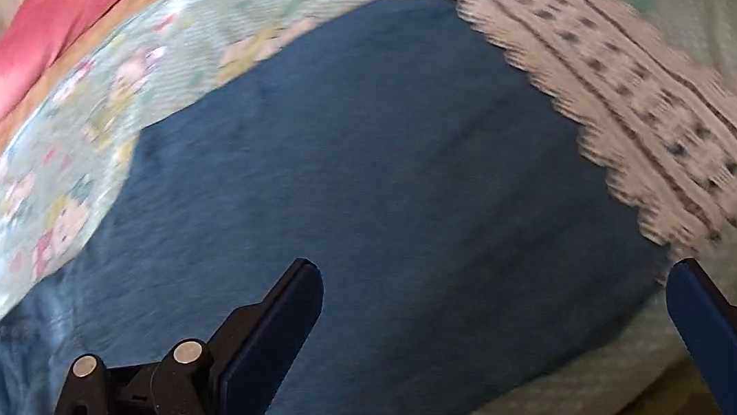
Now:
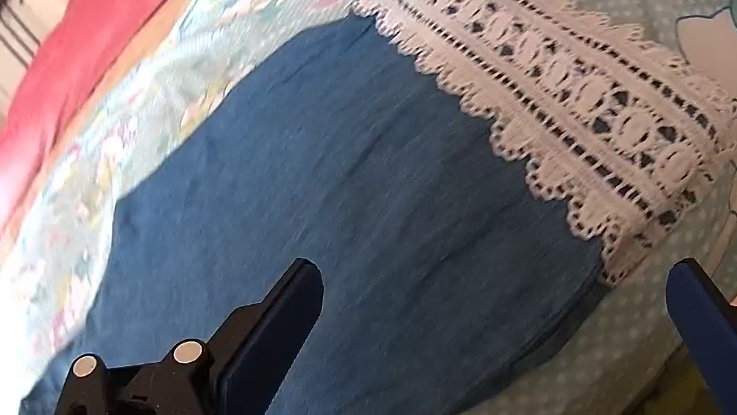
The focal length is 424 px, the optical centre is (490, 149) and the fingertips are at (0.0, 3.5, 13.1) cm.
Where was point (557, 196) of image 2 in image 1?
[636, 203]
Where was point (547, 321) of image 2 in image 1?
[619, 309]
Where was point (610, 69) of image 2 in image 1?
[693, 105]
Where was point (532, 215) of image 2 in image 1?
[610, 215]
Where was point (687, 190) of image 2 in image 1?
[735, 217]
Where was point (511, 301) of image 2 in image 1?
[585, 288]
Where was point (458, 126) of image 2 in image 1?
[552, 126]
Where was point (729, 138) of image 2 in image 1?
out of view
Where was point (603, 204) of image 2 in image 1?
[674, 217]
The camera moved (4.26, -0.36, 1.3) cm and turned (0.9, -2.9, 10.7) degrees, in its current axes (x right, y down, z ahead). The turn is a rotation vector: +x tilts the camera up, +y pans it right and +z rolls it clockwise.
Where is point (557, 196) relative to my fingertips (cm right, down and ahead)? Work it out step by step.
Same point in image 1: (636, 203)
Lens distortion: too large to triangulate
Depth by eye ~ 13.3 cm
Right of the camera = (x - centre x) * depth / focal length = (557 - 490) * 13.3 / 424 = 2.1 cm
Down from the camera = (y - centre y) * depth / focal length = (196 - 149) * 13.3 / 424 = 1.5 cm
Offset = (right, down, depth) - fingertips = (2.1, 1.5, 13.3) - (0.0, 3.5, 13.1) = (2.1, -2.0, 0.2) cm
Between the fingers? no
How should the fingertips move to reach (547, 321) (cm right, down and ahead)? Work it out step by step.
Same point in image 1: (619, 309)
Lens distortion: too large to triangulate
Depth by eye ~ 11.4 cm
Right of the camera ~ 1.6 cm
Down from the camera ~ 4.9 cm
Offset = (right, down, depth) - fingertips = (1.6, 4.9, 11.4) - (0.0, 3.5, 13.1) = (1.6, 1.4, -1.7) cm
Between the fingers? yes
